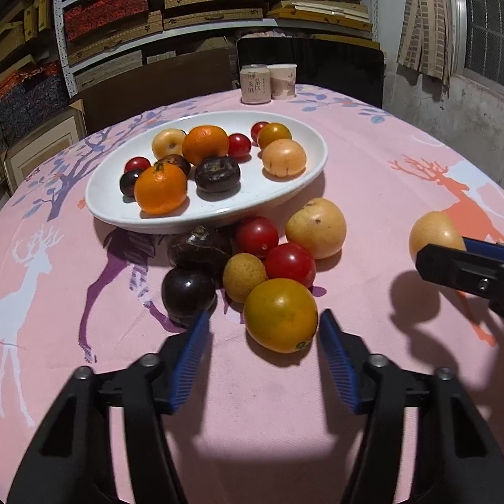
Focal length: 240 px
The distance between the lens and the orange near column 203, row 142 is 203 mm.
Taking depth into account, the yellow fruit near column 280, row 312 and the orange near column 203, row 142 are 176 mm apart.
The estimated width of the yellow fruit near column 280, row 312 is 37 mm.
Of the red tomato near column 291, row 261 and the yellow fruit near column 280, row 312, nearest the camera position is the yellow fruit.
